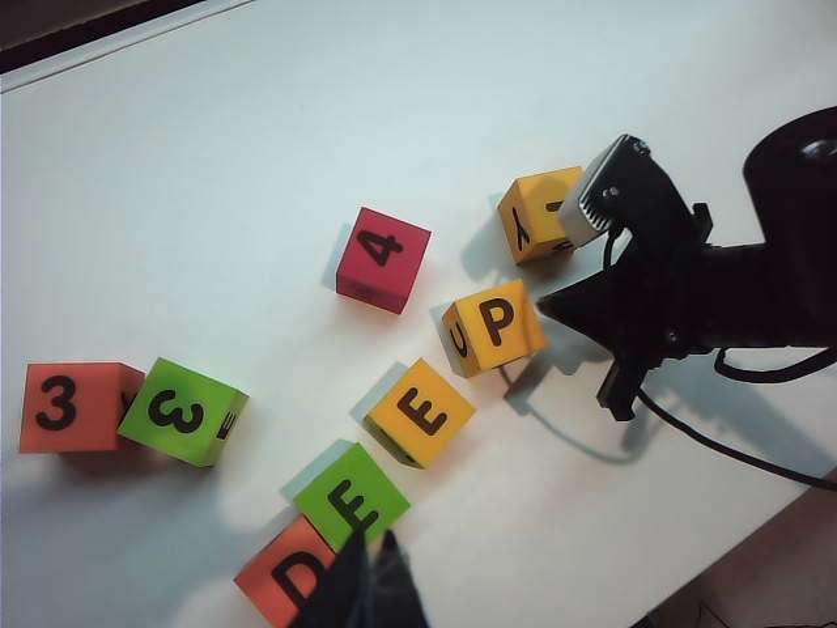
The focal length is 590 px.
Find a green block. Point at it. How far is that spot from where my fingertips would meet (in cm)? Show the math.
Where the fingertips would meet: at (371, 553), depth ~ 9.5 cm
Green block: at (185, 412), depth ~ 35.2 cm
Forward = object depth - fingertip depth = 35.2 - 9.5 = 25.7 cm
Right of the fingertips ~ -13.5 cm
Down from the fingertips ~ 2.0 cm
Straight-line distance = sqrt(forward**2 + right**2 + down**2) = sqrt(25.7**2 + (-13.5)**2 + 2.0**2) = 29.1 cm
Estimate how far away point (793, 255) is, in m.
0.255
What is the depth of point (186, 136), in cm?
44.2
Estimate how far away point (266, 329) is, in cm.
42.1
